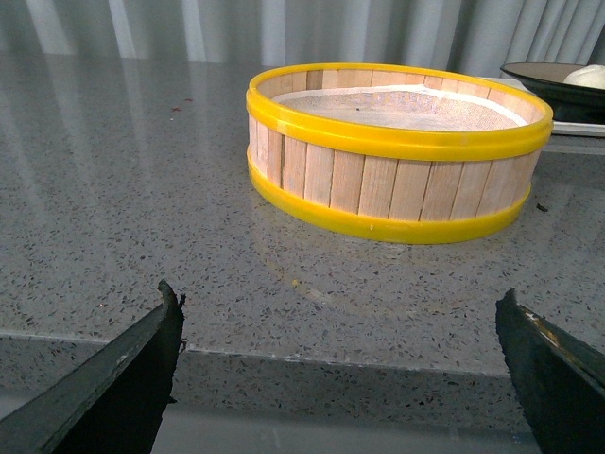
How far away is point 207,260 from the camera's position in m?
0.21

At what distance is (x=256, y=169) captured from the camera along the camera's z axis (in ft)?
0.88

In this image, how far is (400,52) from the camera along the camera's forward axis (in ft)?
2.41

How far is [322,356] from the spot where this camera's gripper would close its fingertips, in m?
0.06

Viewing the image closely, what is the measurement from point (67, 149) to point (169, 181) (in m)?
0.12

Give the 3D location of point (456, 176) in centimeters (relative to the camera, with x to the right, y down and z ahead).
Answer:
(8.4, -3.1, 20.5)

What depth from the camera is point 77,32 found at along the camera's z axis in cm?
75.1

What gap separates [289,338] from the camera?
163mm

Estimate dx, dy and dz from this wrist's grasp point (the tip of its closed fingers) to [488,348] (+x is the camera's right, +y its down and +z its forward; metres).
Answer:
(0.072, 0.029, 0.061)

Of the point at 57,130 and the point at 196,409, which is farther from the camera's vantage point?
the point at 57,130

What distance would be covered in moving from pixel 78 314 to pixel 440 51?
746mm

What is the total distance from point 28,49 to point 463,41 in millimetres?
881

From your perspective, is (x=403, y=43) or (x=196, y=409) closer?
(x=196, y=409)

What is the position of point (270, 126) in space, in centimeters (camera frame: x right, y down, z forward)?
(-1.9, -6.5, 23.0)

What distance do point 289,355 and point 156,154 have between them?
0.807 feet

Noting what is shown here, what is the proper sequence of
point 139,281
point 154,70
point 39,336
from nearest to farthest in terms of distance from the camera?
point 39,336 < point 139,281 < point 154,70

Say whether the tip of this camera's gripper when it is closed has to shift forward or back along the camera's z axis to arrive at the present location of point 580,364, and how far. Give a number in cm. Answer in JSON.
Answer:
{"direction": "back", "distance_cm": 2.8}

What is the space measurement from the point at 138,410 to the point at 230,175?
0.24m

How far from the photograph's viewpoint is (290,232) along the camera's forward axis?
23.4cm

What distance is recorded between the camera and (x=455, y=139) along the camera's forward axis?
0.20 m

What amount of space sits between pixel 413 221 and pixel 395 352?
8.7cm

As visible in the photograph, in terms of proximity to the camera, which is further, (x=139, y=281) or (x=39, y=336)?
(x=139, y=281)

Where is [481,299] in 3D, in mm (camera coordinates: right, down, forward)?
(90, 33, 188)

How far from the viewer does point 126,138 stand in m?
0.36

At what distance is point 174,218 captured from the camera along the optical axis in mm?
241

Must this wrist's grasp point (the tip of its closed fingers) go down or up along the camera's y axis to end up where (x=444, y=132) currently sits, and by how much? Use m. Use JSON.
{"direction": "up", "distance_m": 0.073}

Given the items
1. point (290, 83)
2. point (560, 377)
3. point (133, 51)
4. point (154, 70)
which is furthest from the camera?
point (133, 51)
